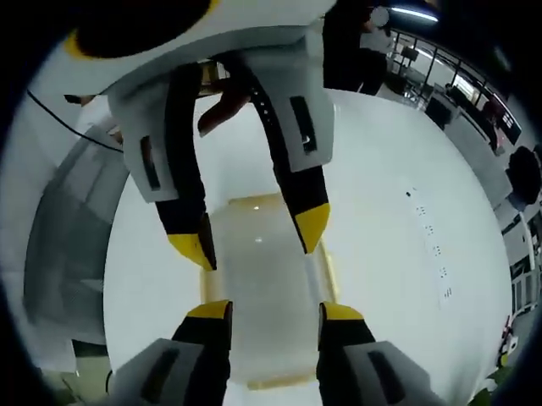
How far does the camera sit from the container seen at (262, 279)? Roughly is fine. The container seen at (262, 279) sits about 21 cm away.
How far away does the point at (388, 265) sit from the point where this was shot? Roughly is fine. Looks like 21 cm.
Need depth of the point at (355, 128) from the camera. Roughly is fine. Roughly 37 cm.
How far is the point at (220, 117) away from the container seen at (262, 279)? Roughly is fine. Looks like 18 cm.
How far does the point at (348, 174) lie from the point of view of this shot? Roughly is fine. 29 cm, roughly.
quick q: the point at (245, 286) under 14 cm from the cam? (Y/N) N
